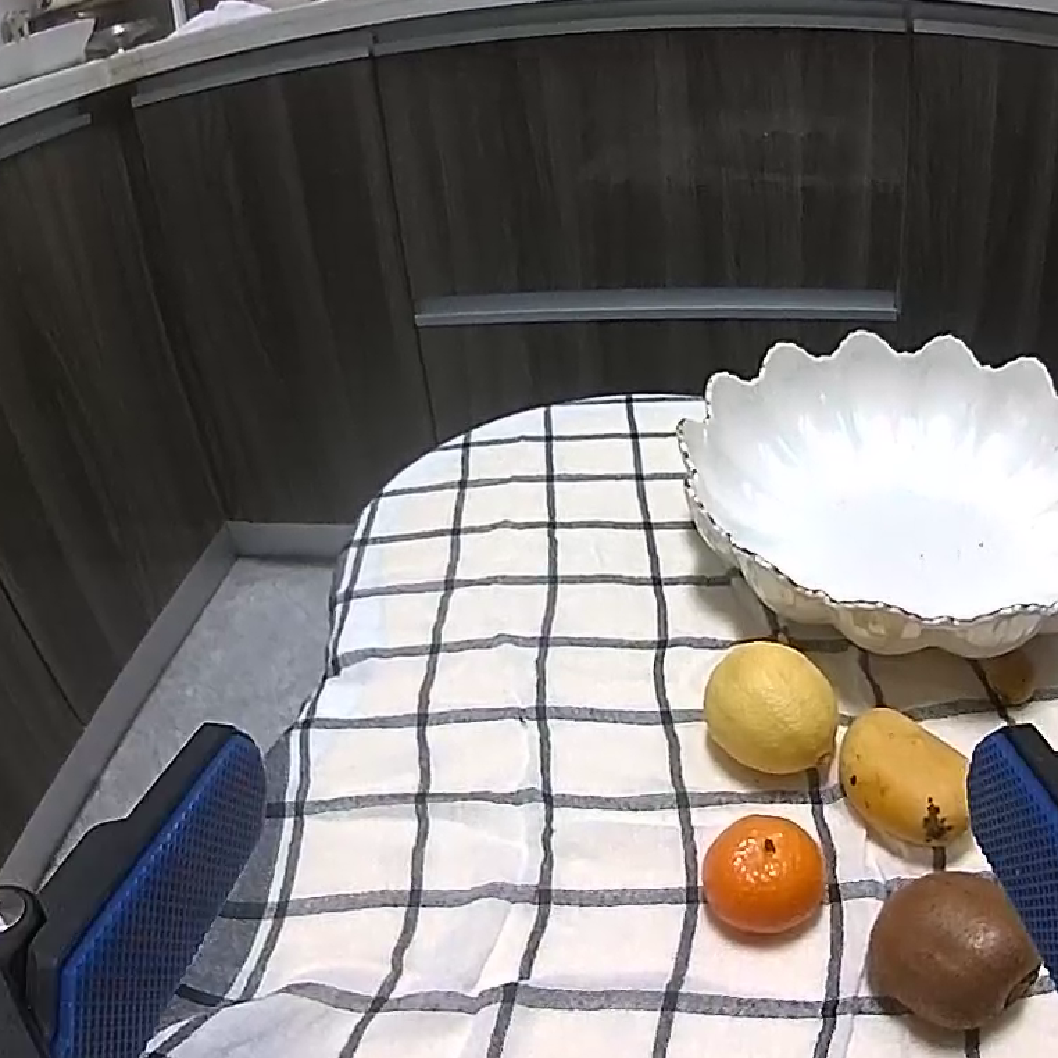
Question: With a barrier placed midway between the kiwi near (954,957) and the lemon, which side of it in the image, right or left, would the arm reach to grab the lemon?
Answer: Left.

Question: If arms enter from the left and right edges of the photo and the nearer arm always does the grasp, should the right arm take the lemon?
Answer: Yes.

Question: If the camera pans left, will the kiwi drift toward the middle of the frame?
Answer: No.

